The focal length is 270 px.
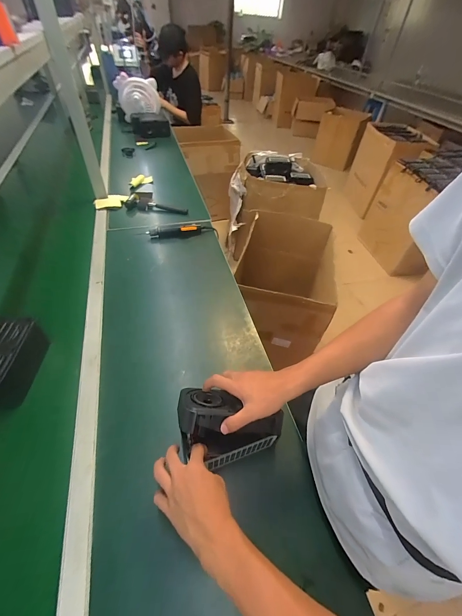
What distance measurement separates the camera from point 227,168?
212.7 cm

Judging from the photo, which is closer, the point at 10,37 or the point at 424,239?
the point at 424,239

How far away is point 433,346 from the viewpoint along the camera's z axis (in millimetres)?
265

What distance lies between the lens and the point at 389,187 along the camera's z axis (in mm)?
1930

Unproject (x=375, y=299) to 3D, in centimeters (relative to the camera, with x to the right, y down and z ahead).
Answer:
(104.0, -5.9, 191.3)

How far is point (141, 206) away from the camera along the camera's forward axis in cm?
110.0

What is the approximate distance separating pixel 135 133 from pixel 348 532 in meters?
2.02

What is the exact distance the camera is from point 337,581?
0.41 m

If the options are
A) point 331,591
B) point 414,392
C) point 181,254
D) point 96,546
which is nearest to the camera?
point 414,392

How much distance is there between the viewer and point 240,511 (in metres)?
0.50

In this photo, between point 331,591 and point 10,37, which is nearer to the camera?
point 331,591

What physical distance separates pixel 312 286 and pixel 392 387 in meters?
1.37

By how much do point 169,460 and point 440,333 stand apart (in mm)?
400

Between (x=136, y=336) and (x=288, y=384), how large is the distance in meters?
0.48

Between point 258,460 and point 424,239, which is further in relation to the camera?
point 258,460

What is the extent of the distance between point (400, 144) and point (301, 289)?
1.57 metres

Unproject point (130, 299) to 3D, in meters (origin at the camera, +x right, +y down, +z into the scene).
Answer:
(-0.301, -0.025, 0.800)

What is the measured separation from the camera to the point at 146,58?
2.10m

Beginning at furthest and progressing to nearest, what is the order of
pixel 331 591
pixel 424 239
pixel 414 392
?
pixel 331 591, pixel 424 239, pixel 414 392

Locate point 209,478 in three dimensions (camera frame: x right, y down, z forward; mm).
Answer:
(-30, 245, 383)

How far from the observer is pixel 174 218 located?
3.586 feet

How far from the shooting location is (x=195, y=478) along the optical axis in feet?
1.25

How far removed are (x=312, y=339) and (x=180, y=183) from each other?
1420 mm
